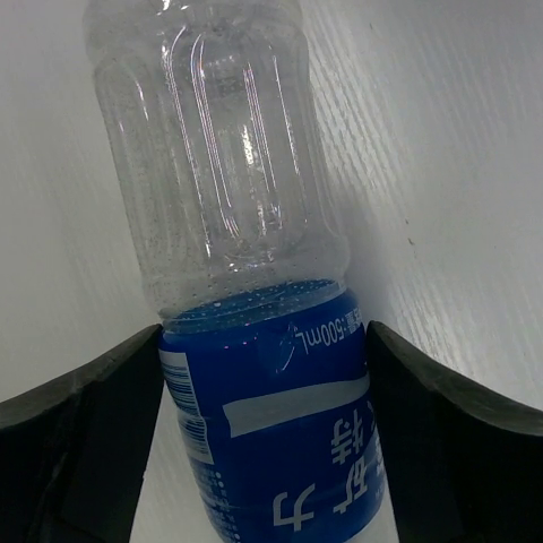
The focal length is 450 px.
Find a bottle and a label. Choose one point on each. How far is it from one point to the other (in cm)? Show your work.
Bottle: pixel (204, 82), depth ≈ 14.7 cm
Label: pixel (269, 393), depth ≈ 11.5 cm
Offset across the image ≈ 9.7 cm
Depth offset = 14.7 - 11.5 = 3.2 cm
Total distance = √(offset across the image² + depth offset²) = √(9.7² + 3.2²) = 10.2 cm
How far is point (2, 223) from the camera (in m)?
0.182
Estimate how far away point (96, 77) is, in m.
0.167
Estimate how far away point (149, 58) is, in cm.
15.2
